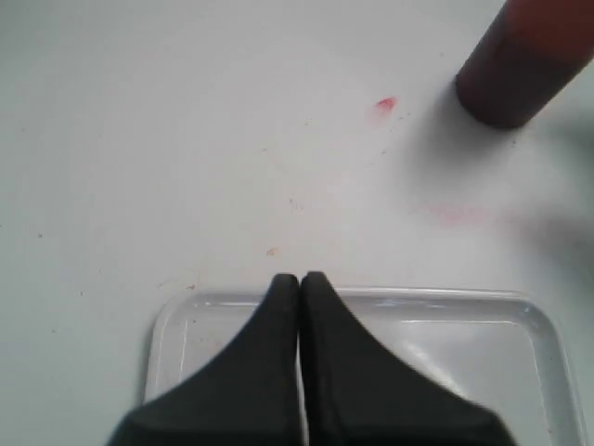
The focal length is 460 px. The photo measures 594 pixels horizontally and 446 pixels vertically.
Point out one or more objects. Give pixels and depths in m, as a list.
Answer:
- translucent cylindrical plastic squeeze bottle (520, 66): 0.313 m

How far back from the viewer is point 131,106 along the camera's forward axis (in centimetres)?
34.6

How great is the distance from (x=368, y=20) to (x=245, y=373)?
39.2 cm

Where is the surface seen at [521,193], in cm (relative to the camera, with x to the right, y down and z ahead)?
(17.2, -0.7, 35.2)

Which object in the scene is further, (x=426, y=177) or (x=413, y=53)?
(x=413, y=53)

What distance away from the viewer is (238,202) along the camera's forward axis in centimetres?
32.4

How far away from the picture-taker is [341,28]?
401mm

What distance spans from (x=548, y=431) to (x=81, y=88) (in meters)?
0.394

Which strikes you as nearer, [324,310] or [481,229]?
[324,310]

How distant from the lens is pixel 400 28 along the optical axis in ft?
1.337

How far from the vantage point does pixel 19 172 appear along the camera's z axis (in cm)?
31.5

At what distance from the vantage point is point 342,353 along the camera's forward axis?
3.03 inches

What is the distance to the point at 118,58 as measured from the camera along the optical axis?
0.362m

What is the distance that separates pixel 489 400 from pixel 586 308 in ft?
0.328

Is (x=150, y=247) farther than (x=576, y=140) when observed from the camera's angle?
No

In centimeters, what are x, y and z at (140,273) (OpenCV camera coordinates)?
(-10.0, 4.6, 29.7)

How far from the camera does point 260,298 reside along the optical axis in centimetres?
29.9

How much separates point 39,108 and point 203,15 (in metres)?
0.150
